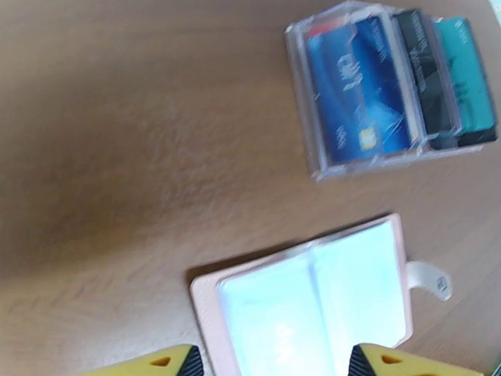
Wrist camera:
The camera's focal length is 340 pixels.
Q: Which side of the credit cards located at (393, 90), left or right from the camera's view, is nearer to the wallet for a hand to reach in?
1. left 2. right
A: 1.
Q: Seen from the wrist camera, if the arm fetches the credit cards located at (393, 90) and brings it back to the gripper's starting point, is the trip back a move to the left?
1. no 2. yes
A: 2.
